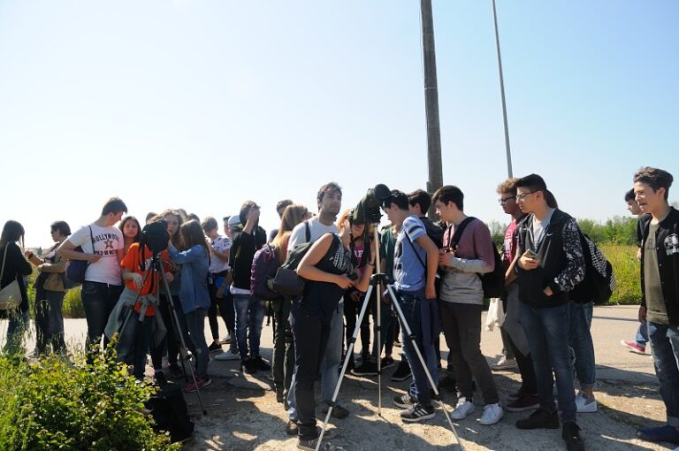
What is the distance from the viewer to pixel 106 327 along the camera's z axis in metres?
4.57

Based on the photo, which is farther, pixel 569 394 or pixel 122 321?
pixel 122 321

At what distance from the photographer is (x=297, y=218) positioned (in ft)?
16.3

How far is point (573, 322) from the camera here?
4.39 metres

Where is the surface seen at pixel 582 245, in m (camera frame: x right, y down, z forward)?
(2.00, 0.16, 3.79)

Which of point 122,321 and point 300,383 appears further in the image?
point 122,321

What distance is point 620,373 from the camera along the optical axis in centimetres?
528

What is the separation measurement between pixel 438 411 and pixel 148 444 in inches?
103

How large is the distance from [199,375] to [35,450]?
2.87m

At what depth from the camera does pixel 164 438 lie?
2977 millimetres

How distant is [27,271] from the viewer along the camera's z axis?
576cm

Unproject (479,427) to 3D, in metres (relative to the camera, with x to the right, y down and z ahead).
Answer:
(1.21, 1.74, 3.96)

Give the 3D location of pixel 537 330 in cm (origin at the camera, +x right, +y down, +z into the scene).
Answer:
(165, 87, 383)

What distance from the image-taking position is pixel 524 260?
12.2ft

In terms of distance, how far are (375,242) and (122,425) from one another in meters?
2.12

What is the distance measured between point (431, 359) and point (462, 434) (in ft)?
2.17

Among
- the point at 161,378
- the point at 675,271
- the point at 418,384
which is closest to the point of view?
the point at 675,271

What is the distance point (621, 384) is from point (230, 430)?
4.08 meters

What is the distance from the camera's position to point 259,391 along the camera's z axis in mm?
5082

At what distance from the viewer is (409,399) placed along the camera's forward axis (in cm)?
444

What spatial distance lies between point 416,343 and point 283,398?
149cm

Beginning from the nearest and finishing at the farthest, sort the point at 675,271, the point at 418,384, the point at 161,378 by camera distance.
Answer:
the point at 675,271, the point at 418,384, the point at 161,378
